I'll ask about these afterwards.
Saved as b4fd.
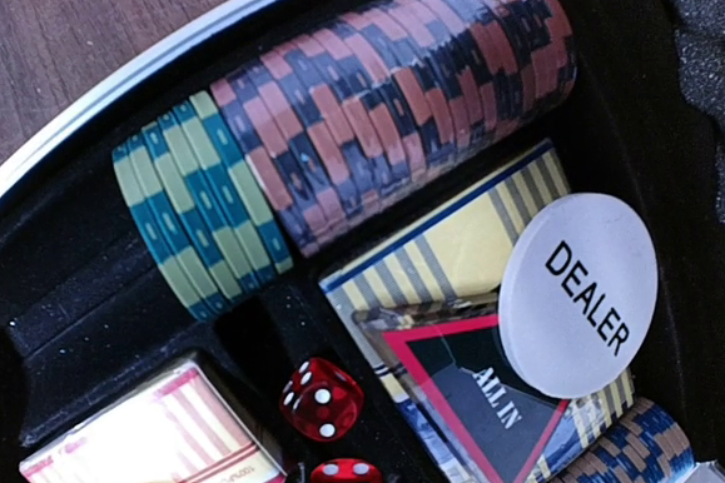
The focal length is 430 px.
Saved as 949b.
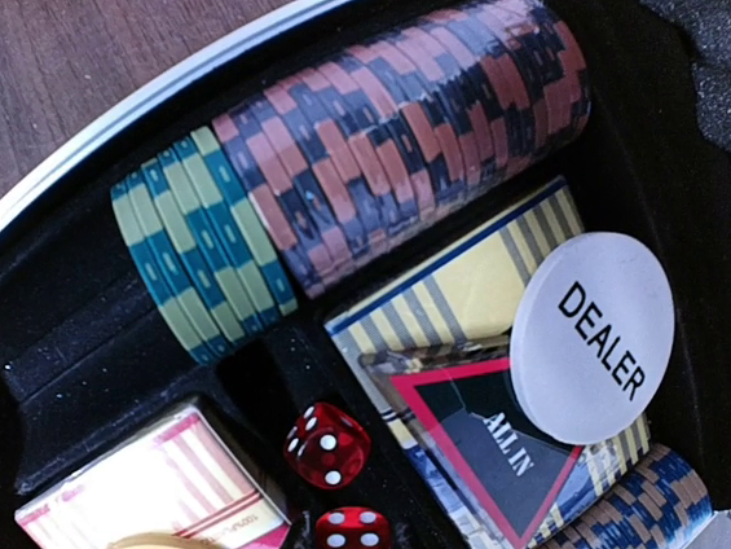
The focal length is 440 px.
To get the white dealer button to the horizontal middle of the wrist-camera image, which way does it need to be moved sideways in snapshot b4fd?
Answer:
Left.
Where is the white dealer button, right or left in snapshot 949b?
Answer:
Right.
